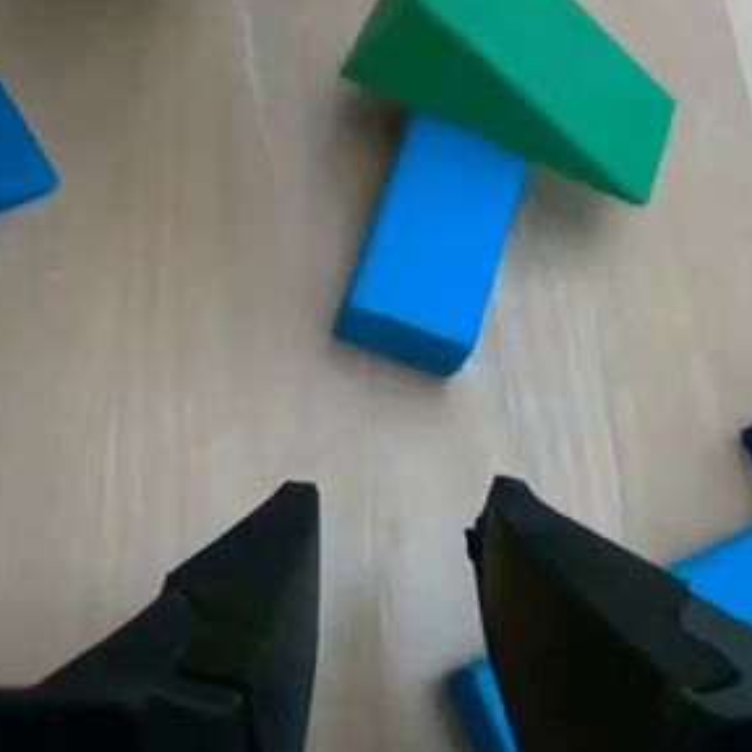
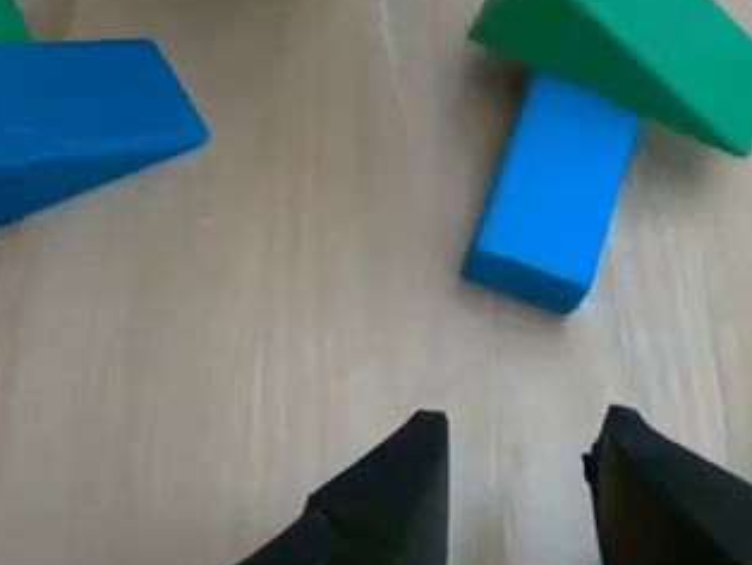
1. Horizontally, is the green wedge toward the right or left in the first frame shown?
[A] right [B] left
[A]
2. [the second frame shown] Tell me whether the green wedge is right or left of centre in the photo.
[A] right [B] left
[A]
